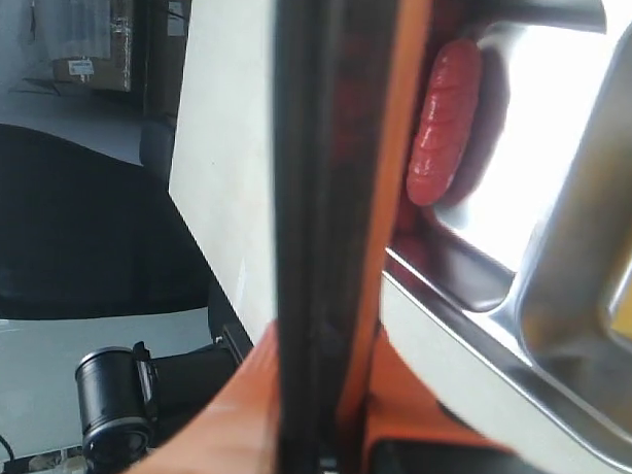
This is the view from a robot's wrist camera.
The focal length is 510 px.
[INFO] pixel x=22, y=348/pixel x=537, y=302 farther from lens: Pixel x=22, y=348.
[INFO] pixel x=482, y=221/pixel x=33, y=257 farther from lens: Pixel x=33, y=257.
[INFO] pixel x=175, y=271/pixel x=593, y=188 farther from lens: Pixel x=175, y=271.
[INFO] pixel x=80, y=193 distance to camera: 1172 mm.
[INFO] direct distance pixel x=22, y=348–pixel x=175, y=271: 627 mm.
[INFO] measured distance pixel x=33, y=257 to pixel x=593, y=188: 1277 mm.
